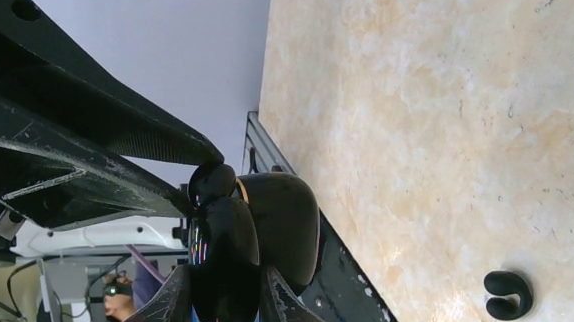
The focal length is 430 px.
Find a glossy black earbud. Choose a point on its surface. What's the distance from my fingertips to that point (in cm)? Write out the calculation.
Where the fingertips would meet: at (229, 273), depth ≈ 14.9 cm
Glossy black earbud: at (504, 285), depth ≈ 22.4 cm
Forward = object depth − fingertip depth = 22.4 − 14.9 = 7.5 cm
Right of the fingertips ≈ 14.1 cm
Down from the fingertips ≈ 1.7 cm
Total distance = √(forward² + right² + down²) = √(7.5² + 14.1² + 1.7²) = 16.1 cm
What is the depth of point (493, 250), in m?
0.24
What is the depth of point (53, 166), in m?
0.15
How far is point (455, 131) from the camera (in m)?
0.27
